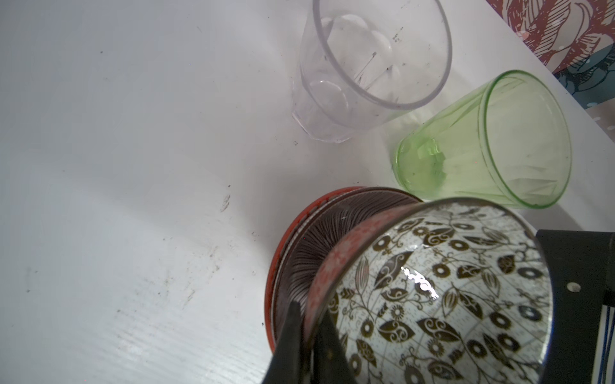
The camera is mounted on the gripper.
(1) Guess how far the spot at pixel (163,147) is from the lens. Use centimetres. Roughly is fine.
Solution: Maybe 15 centimetres.
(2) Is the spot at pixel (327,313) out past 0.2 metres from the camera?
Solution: no
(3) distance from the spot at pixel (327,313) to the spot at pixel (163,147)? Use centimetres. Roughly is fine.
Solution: That's roughly 15 centimetres.
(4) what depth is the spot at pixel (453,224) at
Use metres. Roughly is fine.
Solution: Its depth is about 0.11 metres.
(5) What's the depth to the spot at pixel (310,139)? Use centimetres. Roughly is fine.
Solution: That's 19 centimetres.
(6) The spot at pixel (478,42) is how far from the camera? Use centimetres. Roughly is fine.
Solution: Around 27 centimetres.
